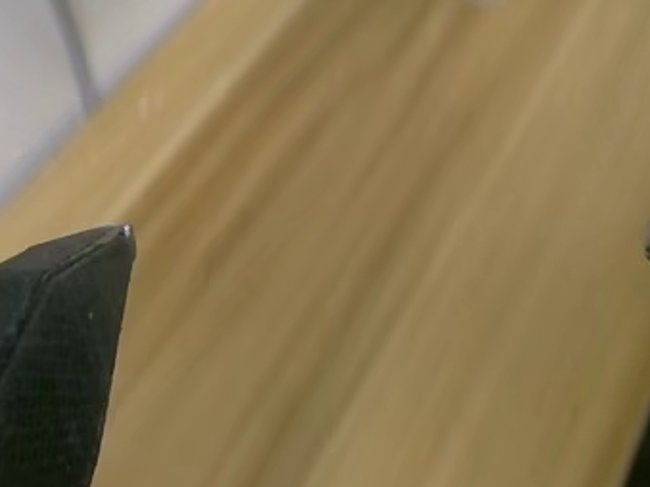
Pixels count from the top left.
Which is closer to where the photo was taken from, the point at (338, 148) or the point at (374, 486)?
the point at (374, 486)
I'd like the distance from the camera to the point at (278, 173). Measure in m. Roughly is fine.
~0.39 m
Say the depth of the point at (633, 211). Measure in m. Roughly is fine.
~0.36 m
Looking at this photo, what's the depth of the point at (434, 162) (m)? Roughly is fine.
~0.38 m
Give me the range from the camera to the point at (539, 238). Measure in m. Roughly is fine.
~0.36 m
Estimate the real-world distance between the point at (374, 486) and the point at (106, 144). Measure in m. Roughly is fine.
~0.22 m
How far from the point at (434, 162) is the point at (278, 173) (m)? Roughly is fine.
~0.08 m
